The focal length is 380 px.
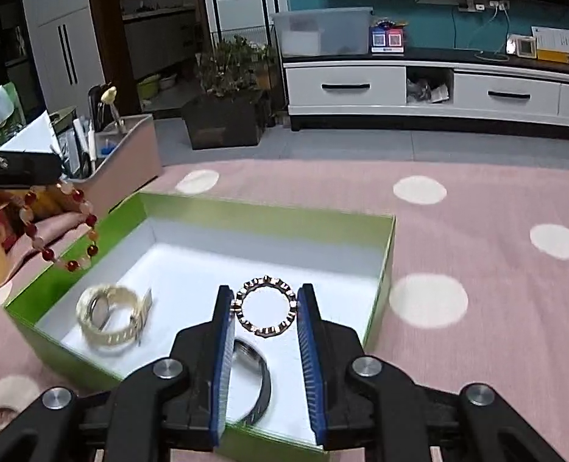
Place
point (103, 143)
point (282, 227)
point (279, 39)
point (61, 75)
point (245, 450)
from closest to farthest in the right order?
point (245, 450) < point (282, 227) < point (103, 143) < point (279, 39) < point (61, 75)

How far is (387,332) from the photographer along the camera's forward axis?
295 millimetres

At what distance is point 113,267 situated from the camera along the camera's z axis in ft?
1.21

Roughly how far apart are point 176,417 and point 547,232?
17.56 inches

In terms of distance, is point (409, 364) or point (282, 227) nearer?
point (409, 364)

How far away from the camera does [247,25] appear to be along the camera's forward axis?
191.5 cm

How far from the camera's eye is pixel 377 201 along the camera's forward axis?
463mm

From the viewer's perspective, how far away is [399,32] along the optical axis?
159.8 cm

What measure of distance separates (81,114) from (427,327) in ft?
10.05

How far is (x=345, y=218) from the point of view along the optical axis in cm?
31.7

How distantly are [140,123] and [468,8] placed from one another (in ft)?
6.14

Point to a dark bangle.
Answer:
(256,375)

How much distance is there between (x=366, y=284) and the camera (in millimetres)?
341

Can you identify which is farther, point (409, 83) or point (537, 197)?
point (409, 83)

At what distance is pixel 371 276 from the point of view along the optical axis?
342 millimetres

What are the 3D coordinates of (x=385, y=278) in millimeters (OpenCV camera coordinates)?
(71, 34, 258)

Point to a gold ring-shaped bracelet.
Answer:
(266, 305)

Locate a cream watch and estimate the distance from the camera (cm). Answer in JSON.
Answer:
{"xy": [113, 311], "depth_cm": 33.2}

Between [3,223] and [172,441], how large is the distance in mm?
550

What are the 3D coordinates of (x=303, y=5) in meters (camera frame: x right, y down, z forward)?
(0.115, -1.240, 1.809)
